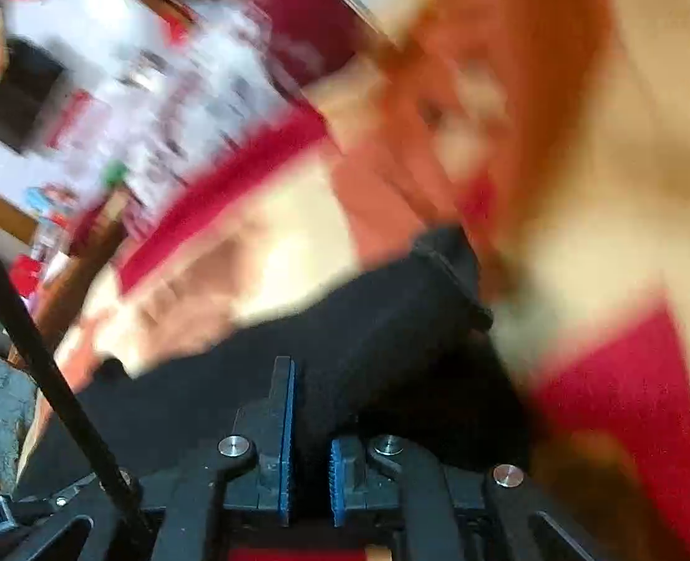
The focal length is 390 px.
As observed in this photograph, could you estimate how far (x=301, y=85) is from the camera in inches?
16.53

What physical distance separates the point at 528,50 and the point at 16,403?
0.784 metres

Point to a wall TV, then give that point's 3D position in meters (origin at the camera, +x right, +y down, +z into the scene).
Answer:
(24, 97), at (-1.792, -1.054, 1.428)

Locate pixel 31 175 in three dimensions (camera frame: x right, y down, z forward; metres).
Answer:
(-2.075, -0.706, 1.867)

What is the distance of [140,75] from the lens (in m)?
1.659

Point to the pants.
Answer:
(392, 328)

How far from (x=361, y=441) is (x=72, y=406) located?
6.3 centimetres

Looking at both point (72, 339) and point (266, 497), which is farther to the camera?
point (72, 339)

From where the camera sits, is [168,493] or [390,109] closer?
[168,493]

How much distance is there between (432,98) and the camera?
0.218 m

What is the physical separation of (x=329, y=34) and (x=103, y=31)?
1.883 metres

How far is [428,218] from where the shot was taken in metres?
0.221

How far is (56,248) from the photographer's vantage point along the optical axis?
1319mm

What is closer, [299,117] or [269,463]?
[269,463]

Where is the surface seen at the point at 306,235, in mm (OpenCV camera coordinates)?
(-27, -31, 266)

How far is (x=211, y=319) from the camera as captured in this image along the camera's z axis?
281 millimetres

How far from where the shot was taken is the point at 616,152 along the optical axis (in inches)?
3.37

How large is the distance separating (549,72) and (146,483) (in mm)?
158

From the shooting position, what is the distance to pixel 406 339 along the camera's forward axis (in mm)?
108
